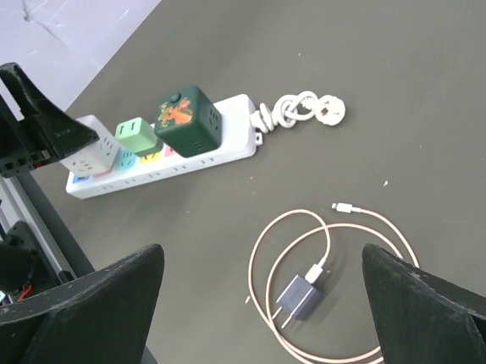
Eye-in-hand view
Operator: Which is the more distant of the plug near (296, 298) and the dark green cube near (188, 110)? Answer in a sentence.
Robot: The dark green cube is deeper.
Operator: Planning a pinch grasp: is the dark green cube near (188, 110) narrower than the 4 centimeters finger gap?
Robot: No.
